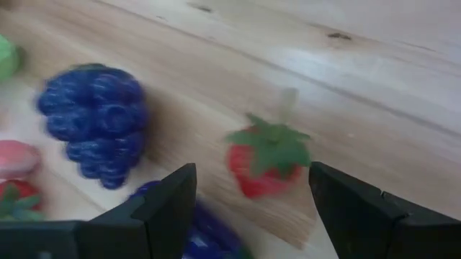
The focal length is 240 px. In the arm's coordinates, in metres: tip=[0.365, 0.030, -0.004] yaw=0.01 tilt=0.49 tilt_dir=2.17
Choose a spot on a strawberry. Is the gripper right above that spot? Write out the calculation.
Strawberry: pixel (268, 158)
Going straight down, the gripper lands at: (254, 169)
Offset right in the picture ≈ 0.006 m
Offset up in the picture ≈ 0.005 m
Picture right, in the arm's axes = (cos(yaw), sin(yaw)) = (cos(0.01), sin(0.01)) = (1.000, 0.010)
Picture up, in the arm's axes = (-sin(yaw), cos(yaw)) = (-0.010, 1.000)
Move = offset right × picture right + offset up × picture up = 0.006 × (1.000, 0.010) + 0.005 × (-0.010, 1.000) = (0.006, 0.005) m
Target = tip + move = (0.365, 0.030) + (0.006, 0.005) = (0.371, 0.035) m
Distance to move = √(0.006² + 0.005²) = 0.008 m
Lined up (within 0.02 m)? 0.008 < 0.02, so yes
